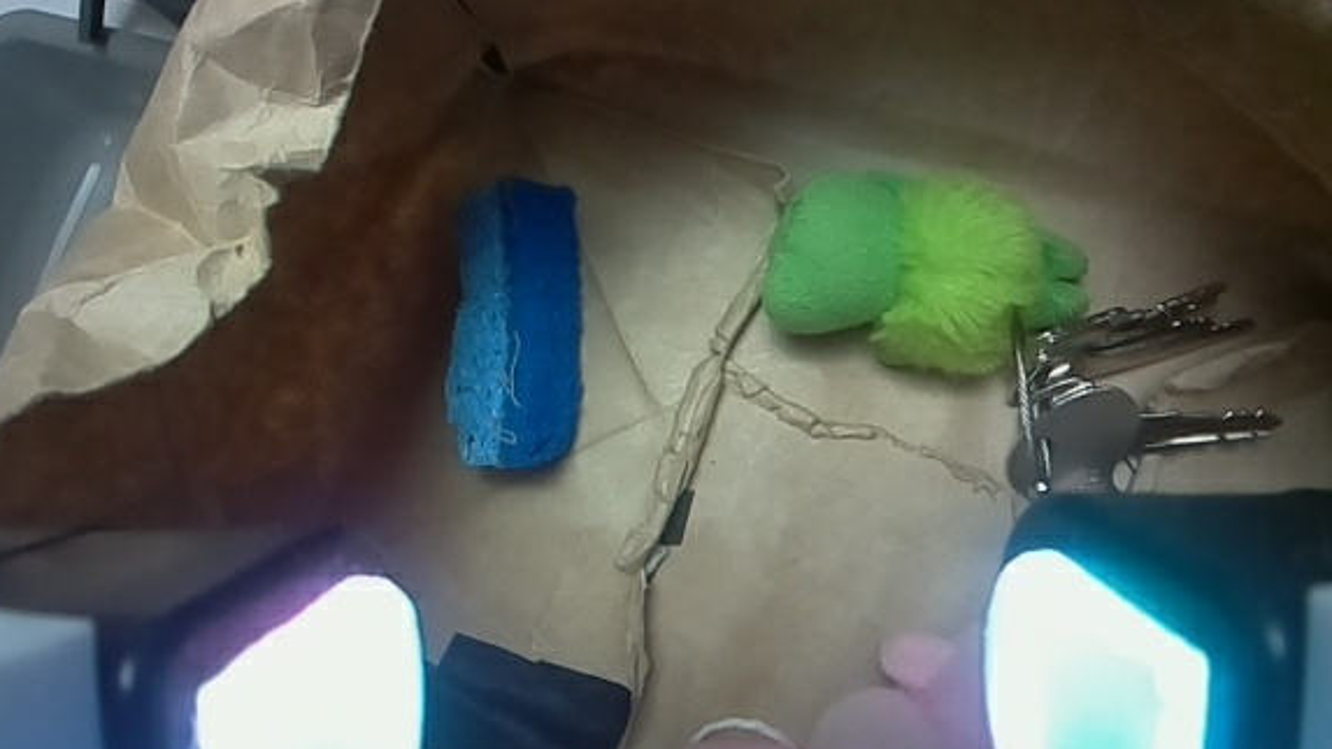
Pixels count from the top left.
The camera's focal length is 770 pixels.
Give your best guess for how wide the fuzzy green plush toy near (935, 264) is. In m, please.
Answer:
0.041 m.
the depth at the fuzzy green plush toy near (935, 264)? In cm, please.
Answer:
16.1 cm.
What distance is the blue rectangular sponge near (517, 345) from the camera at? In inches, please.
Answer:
6.8 in.
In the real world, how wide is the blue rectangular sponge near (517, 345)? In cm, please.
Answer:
3.0 cm.
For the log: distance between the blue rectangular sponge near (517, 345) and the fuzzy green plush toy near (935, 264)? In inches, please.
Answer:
3.6 in.
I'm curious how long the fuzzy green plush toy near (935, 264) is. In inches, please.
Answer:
2.9 in.
